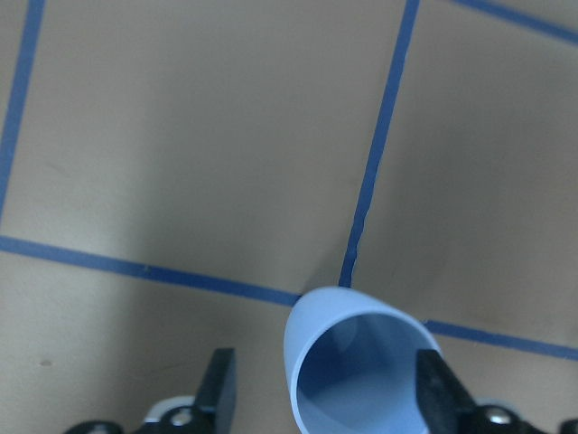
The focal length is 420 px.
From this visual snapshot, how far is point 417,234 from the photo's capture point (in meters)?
0.32

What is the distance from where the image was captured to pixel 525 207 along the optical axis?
12.91 inches

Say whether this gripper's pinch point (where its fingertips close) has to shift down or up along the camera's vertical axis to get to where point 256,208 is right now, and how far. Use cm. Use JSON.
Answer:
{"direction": "up", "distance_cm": 6.5}

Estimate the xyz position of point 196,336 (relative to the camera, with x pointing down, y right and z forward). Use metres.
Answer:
(0.083, -0.067, 0.296)

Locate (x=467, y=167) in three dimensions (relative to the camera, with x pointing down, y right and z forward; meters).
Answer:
(-0.039, 0.134, 0.319)

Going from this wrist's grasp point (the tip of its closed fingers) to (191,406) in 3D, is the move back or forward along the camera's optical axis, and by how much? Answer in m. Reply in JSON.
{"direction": "back", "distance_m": 0.048}

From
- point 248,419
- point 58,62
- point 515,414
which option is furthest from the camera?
point 248,419

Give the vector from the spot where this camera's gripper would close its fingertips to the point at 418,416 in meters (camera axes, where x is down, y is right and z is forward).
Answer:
(0.050, 0.057, 0.067)

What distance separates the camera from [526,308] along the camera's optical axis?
0.33 metres

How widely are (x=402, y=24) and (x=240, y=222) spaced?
185 millimetres

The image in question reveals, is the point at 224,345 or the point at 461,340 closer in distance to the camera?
the point at 224,345

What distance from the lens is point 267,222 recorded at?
299mm

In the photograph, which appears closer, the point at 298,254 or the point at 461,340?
the point at 298,254

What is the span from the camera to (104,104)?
0.28 meters

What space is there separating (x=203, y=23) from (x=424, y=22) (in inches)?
6.28

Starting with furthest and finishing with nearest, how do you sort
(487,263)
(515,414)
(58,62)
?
(487,263)
(58,62)
(515,414)

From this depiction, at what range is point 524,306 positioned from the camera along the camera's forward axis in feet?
1.09

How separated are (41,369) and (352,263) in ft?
0.74

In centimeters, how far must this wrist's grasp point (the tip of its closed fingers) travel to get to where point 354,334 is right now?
15.6

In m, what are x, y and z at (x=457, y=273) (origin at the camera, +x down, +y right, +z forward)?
(0.042, 0.128, 0.322)

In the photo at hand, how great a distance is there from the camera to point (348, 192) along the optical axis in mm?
306

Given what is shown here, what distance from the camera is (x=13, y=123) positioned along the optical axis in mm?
271

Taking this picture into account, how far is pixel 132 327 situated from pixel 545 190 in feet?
1.07

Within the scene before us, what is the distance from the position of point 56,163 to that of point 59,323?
4.21 inches

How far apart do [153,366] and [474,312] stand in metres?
0.24

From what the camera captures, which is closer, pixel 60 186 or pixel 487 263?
pixel 60 186

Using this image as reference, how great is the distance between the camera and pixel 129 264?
0.29 metres
